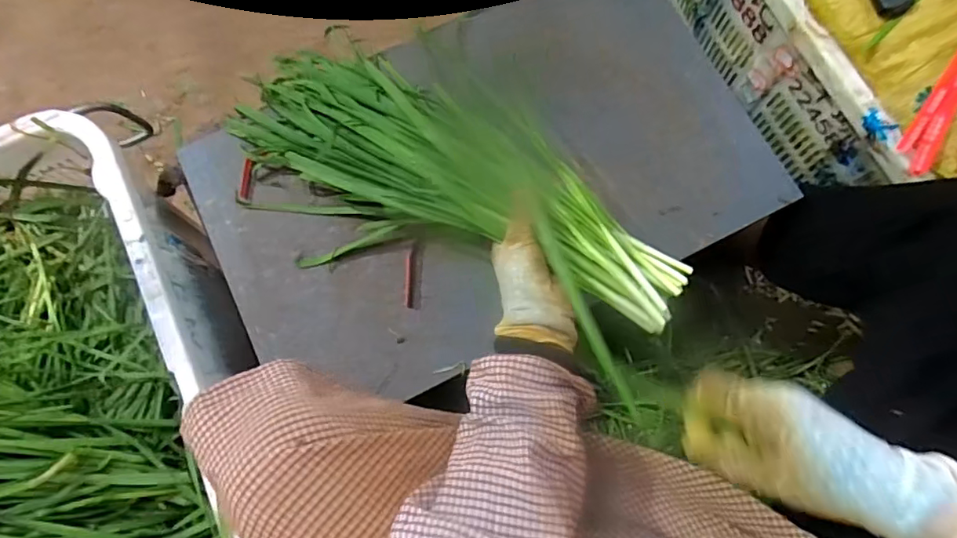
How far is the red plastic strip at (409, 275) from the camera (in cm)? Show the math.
Endpoints: (411, 249), (407, 308)
Actual size ~ 6.2 cm
Apparent size = sqrt((411 - 407)**2 + (308 - 249)**2) = 59 px
Focal length ~ 540 px
Depth = focal length * actual size / apparent size = 540 * 6.2 / 59 = 56.7 cm
